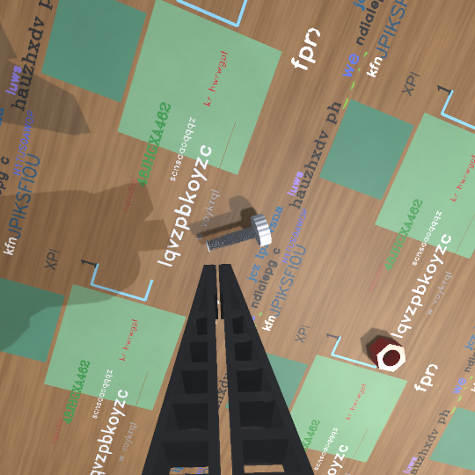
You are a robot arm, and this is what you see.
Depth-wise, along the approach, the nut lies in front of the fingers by 0.036 m.
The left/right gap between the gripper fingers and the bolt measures 0.025 m to the right.
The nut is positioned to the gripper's right.
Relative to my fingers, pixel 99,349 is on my left.
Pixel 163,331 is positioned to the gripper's left.
